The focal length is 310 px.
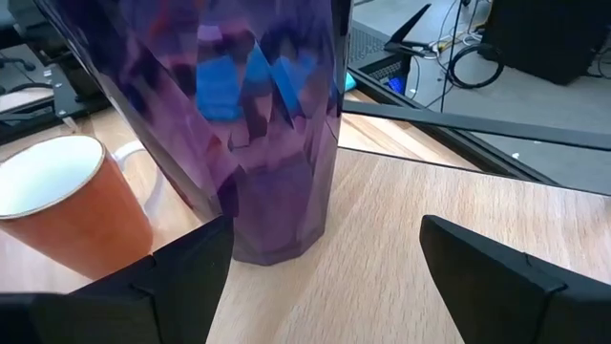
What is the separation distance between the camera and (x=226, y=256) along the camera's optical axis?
9.8 cm

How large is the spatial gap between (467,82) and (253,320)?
2185 mm

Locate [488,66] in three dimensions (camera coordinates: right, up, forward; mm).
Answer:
(1227, 715, 2043)

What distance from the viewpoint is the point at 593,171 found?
4.579 ft

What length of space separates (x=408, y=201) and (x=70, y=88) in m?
0.62

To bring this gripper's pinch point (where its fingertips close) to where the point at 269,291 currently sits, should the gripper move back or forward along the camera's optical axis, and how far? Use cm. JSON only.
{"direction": "forward", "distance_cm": 2.4}

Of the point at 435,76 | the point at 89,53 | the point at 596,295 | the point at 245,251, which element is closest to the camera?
the point at 596,295

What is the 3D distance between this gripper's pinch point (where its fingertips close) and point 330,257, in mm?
39

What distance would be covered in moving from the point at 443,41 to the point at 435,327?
8.431 ft

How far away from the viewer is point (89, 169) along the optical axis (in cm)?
24.3

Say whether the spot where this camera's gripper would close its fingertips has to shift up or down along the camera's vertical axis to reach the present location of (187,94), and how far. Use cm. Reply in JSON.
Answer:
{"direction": "up", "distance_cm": 4.1}

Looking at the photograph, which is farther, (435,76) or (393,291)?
(435,76)

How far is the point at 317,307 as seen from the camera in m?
0.13

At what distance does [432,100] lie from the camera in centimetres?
184.2

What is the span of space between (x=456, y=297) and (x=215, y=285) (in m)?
0.07

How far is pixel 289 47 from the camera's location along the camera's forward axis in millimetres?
84

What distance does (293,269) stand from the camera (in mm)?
140

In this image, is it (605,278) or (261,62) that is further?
(605,278)

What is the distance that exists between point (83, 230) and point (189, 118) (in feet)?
0.71

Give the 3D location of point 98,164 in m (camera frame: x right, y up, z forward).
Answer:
(-0.163, 0.007, 0.245)

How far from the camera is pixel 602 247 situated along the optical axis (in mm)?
134

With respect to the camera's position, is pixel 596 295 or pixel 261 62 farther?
pixel 261 62

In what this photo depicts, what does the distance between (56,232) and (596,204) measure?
341 millimetres

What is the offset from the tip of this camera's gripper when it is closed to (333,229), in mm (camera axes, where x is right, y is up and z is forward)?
(4, -9, 44)

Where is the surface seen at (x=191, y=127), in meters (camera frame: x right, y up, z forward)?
(-0.034, 0.014, 0.094)

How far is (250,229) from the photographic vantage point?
126mm

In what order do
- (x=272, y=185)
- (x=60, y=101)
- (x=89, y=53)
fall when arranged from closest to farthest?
(x=89, y=53)
(x=272, y=185)
(x=60, y=101)
